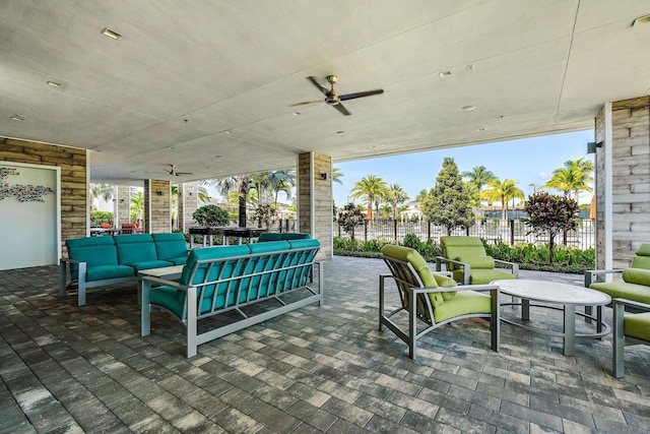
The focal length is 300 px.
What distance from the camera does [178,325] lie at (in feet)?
11.4

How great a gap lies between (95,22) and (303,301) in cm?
373

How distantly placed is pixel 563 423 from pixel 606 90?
16.0ft

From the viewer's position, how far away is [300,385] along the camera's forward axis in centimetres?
224

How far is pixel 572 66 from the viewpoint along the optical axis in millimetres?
3709

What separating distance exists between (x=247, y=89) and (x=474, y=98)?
3516 millimetres

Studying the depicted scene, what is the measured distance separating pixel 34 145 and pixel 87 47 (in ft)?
19.9

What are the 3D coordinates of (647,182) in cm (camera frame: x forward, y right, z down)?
(461, 496, -53)

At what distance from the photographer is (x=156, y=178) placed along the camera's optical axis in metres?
14.3

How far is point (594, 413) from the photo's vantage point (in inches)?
74.7

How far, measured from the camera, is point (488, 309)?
115 inches

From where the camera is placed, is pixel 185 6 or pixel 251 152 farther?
pixel 251 152

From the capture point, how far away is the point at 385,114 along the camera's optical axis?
5457 millimetres

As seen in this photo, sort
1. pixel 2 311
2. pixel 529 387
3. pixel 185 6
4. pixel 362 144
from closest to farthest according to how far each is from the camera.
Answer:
pixel 529 387 → pixel 185 6 → pixel 2 311 → pixel 362 144

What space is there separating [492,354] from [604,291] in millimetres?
1699

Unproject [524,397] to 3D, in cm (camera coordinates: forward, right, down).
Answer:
(207, 138, 125)

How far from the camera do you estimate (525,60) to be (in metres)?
3.57

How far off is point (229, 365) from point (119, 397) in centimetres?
77

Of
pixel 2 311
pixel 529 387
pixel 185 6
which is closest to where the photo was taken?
pixel 529 387

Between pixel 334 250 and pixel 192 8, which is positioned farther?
pixel 334 250

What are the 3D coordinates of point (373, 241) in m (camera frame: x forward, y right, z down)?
(10.77, 1.73, 0.88)

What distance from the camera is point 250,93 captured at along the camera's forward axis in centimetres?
452

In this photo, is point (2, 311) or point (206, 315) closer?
point (206, 315)
